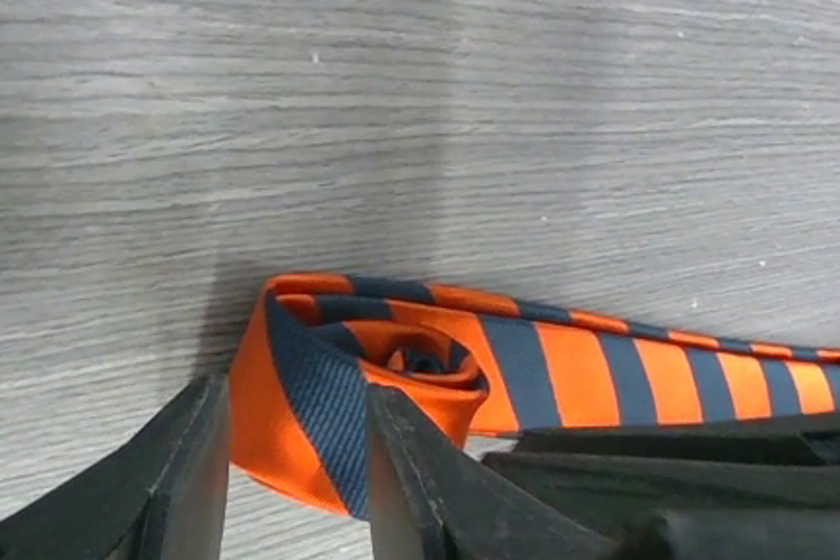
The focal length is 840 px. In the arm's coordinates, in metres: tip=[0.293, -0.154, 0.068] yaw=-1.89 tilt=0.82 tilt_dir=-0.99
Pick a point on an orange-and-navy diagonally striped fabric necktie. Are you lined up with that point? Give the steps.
Orange-and-navy diagonally striped fabric necktie: pixel (509, 365)
Spot straight below the gripper: (161, 318)
Gap right in the picture ≈ 0.106 m
Gap up in the picture ≈ -0.030 m
Picture right, in the arm's axes = (cos(yaw), sin(yaw)) = (cos(-1.89), sin(-1.89)) = (-0.314, -0.949)
Picture up, in the arm's axes = (-sin(yaw), cos(yaw)) = (0.949, -0.314)
Move = gap right * picture right + gap up * picture up = 0.106 * (-0.314, -0.949) + (-0.030) * (0.949, -0.314) = (-0.062, -0.091) m
Target = tip + move = (0.293, -0.154) + (-0.062, -0.091) = (0.231, -0.245) m
Length of the move = sqrt((-0.062)^2 + (-0.091)^2) = 0.110 m
Lined up (within 0.02 m)? 0.110 >= 0.02, so no
